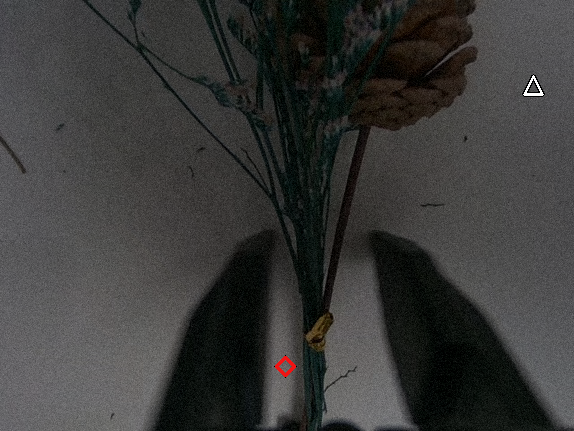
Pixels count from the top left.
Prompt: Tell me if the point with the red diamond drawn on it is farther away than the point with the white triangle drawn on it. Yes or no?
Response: Yes.

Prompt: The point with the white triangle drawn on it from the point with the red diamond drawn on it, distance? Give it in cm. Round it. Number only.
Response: 11

